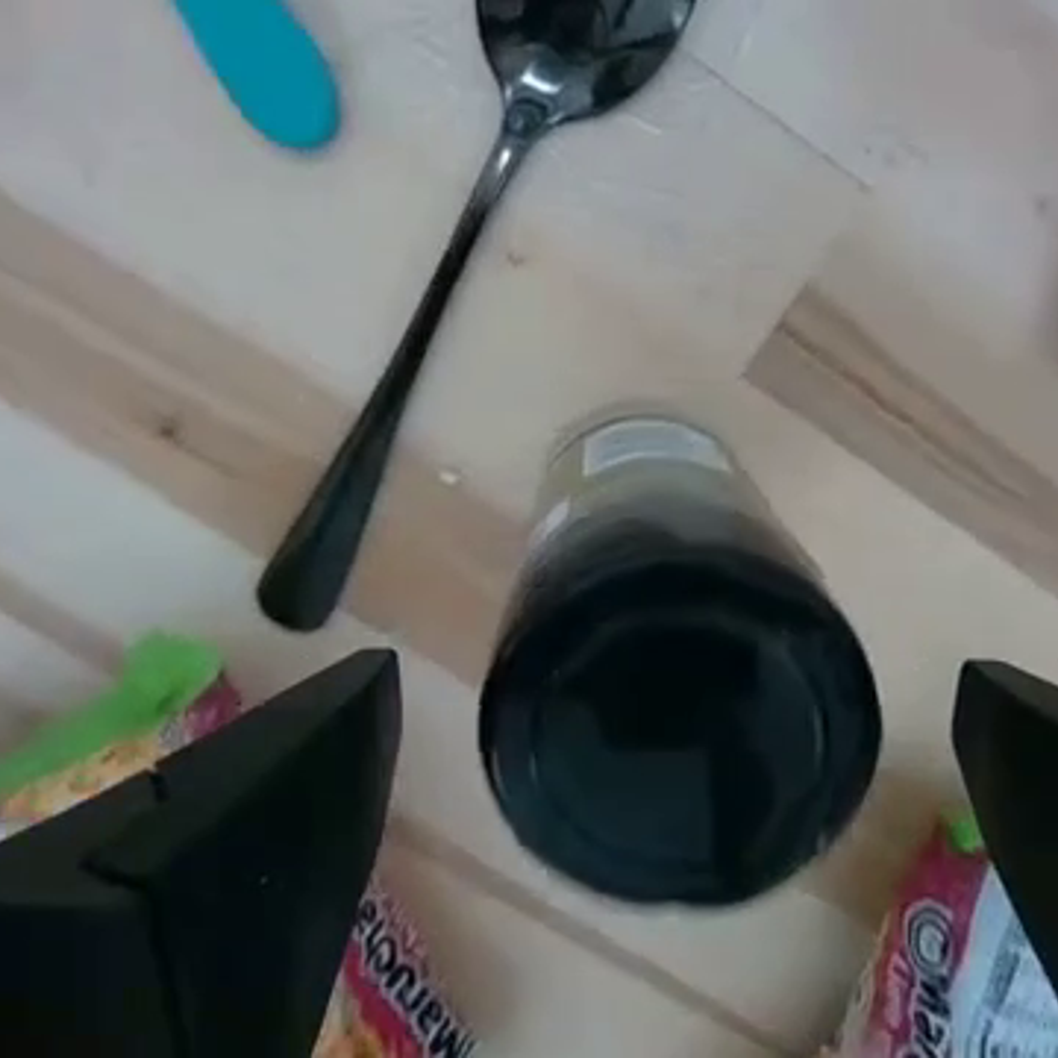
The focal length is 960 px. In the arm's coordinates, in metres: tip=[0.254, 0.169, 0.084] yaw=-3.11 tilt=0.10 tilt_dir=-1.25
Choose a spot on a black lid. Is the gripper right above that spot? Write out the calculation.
Black lid: pixel (677, 700)
Spot straight below the gripper: (687, 697)
Gap right in the picture ≈ -0.001 m
Gap up in the picture ≈ 0.003 m
Picture right, in the arm's axes = (cos(yaw), sin(yaw)) = (cos(-3.11), sin(-3.11)) = (-1.000, -0.032)
Picture up, in the arm's axes = (-sin(yaw), cos(yaw)) = (0.032, -1.000)
Move = gap right × picture right + gap up × picture up = -0.001 × (-1.000, -0.032) + 0.003 × (0.032, -1.000) = (0.001, -0.003) m
Goal = tip + move = (0.254, 0.169) + (0.001, -0.003) = (0.255, 0.166) m
Distance to move = √(0.001² + (-0.003)²) = 0.003 m
Lined up (within 0.02 m)? 0.003 < 0.02, so yes
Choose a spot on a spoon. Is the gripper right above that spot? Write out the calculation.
Spoon: pixel (427, 327)
Spot straight below the gripper: (687, 697)
Gap right in the picture ≈ -0.047 m
Gap up in the picture ≈ 0.035 m
Picture right, in the arm's axes = (cos(yaw), sin(yaw)) = (cos(-3.11), sin(-3.11)) = (-1.000, -0.032)
Picture up, in the arm's axes = (-sin(yaw), cos(yaw)) = (0.032, -1.000)
Move = gap right × picture right + gap up × picture up = -0.047 × (-1.000, -0.032) + 0.035 × (0.032, -1.000) = (0.048, -0.033) m
Goal = tip + move = (0.254, 0.169) + (0.048, -0.033) = (0.302, 0.136) m
Distance to move = √(0.048² + (-0.033)²) = 0.058 m
Lined up (within 0.02 m)? 0.058 ≥ 0.02, so no
